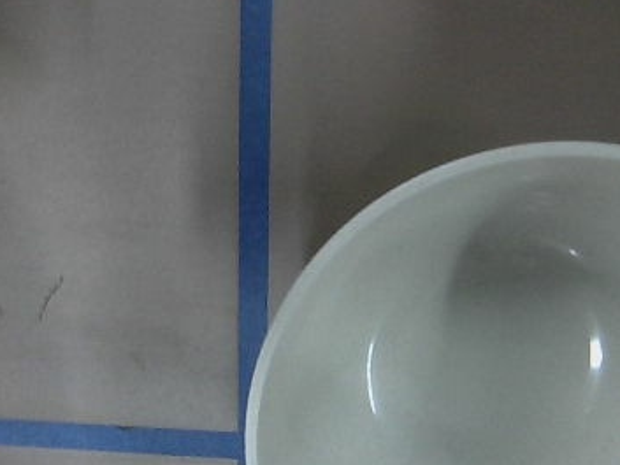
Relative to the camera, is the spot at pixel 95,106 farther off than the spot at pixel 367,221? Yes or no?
Yes
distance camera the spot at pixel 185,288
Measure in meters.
0.263 meters
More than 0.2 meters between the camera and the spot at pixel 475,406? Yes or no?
Yes
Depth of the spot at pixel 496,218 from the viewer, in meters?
0.257 meters
